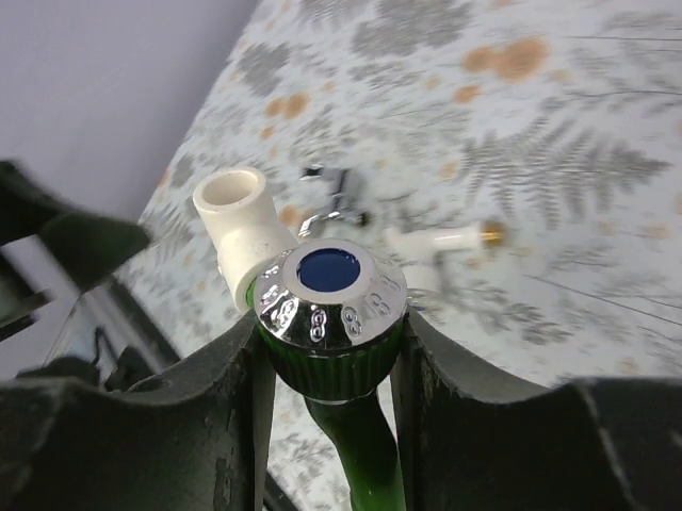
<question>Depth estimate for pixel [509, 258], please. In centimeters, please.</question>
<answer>Looks like 34 cm.</answer>
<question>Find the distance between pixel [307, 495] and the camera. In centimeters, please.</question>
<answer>Somewhere near 38 cm.</answer>
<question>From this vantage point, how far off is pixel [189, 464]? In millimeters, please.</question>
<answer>Pixel [189, 464] sits about 61 mm away.</answer>
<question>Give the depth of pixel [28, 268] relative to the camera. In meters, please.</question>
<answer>I'd estimate 0.67 m.</answer>
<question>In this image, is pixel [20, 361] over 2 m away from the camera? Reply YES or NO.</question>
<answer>NO</answer>
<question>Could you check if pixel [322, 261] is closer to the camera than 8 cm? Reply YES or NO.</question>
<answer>NO</answer>
